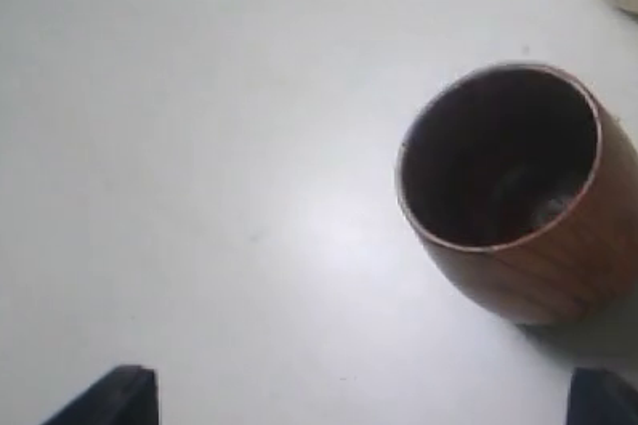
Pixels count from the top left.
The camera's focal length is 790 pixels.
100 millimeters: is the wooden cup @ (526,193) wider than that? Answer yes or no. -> No
